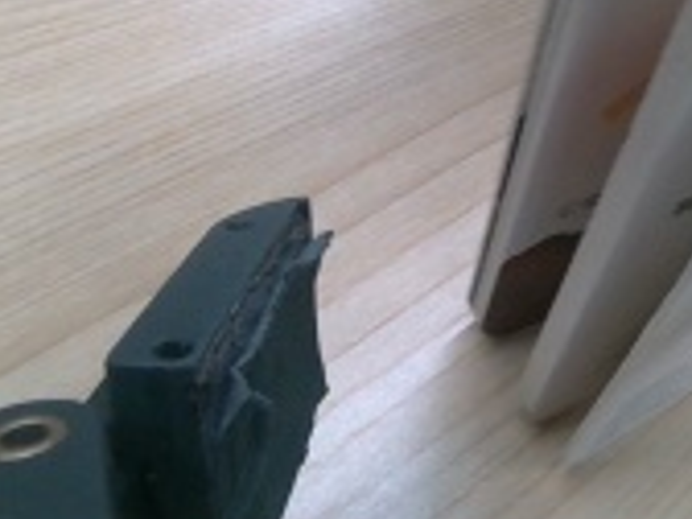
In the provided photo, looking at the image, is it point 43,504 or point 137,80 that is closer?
point 43,504

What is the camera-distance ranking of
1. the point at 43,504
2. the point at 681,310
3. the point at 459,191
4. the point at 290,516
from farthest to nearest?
the point at 459,191
the point at 290,516
the point at 681,310
the point at 43,504

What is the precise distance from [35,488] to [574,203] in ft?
0.29

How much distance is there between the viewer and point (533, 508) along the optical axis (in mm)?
146

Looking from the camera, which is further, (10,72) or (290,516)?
(10,72)

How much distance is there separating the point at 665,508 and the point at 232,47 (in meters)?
0.13

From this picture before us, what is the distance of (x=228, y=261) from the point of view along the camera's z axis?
3.51 inches

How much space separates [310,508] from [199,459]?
0.08 metres

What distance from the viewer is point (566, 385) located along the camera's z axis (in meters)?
0.14

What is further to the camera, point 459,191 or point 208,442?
point 459,191

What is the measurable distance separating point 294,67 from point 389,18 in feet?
0.09

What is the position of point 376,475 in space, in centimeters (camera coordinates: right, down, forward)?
(0.6, 3.5, 14.9)

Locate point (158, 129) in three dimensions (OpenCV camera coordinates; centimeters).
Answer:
(-3.7, -2.7, 18.8)

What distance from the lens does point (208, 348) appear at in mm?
75

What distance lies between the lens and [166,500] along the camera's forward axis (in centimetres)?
7.6

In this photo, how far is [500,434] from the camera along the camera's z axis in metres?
0.15

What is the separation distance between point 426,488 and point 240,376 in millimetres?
76

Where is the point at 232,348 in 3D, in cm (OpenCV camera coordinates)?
(-0.9, 0.8, 8.0)

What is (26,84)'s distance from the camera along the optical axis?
19.3 centimetres

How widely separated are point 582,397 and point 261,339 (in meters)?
0.08

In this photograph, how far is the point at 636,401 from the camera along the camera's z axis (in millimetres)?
140

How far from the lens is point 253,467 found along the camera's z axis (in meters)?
0.08

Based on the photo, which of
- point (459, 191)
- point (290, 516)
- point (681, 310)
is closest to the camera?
point (681, 310)
